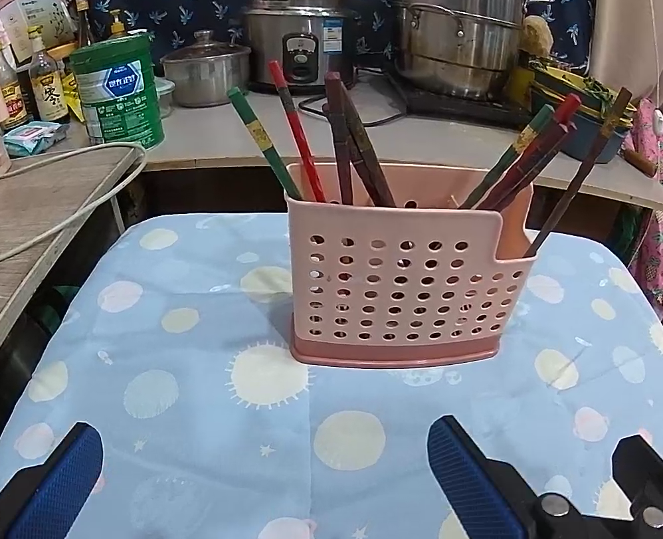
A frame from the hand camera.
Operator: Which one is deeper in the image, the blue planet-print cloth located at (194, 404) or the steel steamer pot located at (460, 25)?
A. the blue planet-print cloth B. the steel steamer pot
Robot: B.
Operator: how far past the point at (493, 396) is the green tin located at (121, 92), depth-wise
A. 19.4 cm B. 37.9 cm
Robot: A.
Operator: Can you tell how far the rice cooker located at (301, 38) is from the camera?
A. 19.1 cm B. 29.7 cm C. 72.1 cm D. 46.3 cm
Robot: C.
